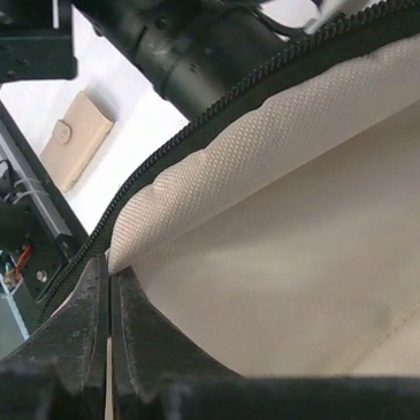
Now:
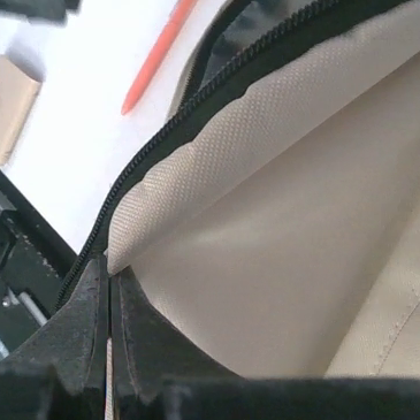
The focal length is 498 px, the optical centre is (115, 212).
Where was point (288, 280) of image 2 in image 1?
[323, 362]
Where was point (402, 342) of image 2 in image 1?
out of view
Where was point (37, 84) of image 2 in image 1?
[110, 123]
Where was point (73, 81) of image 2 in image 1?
[144, 126]
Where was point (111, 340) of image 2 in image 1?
on the gripper
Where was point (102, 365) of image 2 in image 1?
on the gripper
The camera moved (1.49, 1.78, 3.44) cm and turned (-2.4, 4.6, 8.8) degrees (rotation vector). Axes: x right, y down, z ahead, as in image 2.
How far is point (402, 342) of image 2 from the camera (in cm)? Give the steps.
In image 1: out of view, so can't triangulate
Depth ≈ 23.8 cm
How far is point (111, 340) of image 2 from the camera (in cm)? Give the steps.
In image 1: it moves with the camera, so can't triangulate
Depth ≈ 9.0 cm
